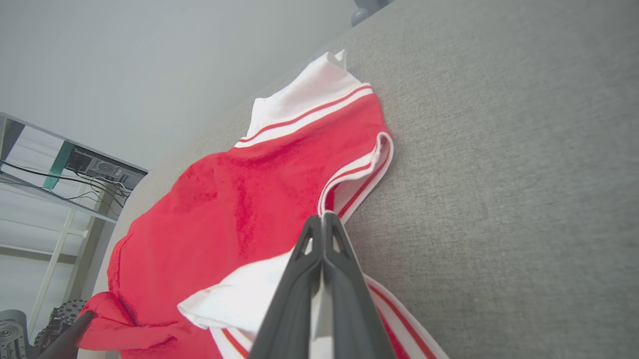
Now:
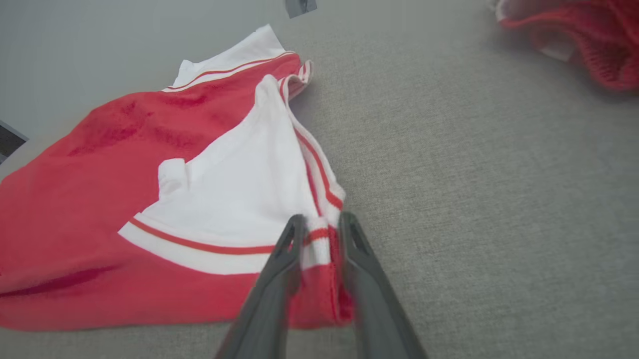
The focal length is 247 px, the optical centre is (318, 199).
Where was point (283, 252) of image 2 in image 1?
on the gripper
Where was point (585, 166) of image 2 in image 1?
out of view
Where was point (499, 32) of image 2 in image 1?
out of view
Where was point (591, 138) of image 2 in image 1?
out of view
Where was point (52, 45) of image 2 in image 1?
[134, 95]
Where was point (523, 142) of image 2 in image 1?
out of view
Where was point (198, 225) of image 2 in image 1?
out of view
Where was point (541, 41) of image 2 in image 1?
out of view
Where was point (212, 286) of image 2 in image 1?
out of view
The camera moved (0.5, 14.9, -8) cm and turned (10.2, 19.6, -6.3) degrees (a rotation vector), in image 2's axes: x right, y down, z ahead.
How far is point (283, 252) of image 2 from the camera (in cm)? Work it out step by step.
In image 1: it moves with the camera, so can't triangulate
Depth by eye ≈ 8.4 cm
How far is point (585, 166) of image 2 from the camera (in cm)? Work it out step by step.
In image 1: out of view, so can't triangulate
Depth by eye ≈ 11.5 cm
